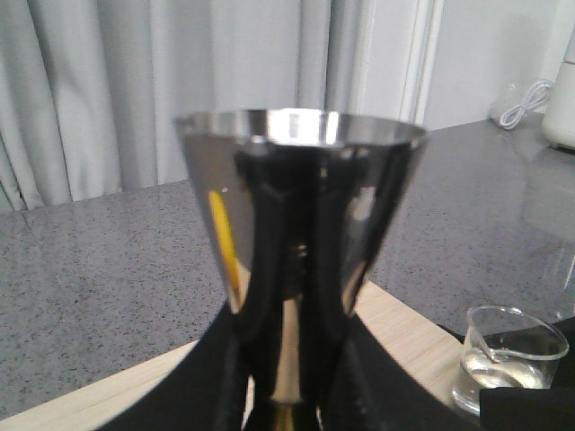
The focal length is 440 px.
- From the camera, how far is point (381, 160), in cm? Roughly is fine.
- About 7 cm.
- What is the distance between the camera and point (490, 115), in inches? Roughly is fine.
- That's 42 in.
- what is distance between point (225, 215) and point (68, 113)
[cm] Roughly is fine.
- 53 cm
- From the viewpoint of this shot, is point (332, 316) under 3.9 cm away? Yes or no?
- no
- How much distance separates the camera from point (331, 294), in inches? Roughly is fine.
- I'd say 3 in.
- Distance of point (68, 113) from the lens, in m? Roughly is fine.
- Estimated at 0.53 m.
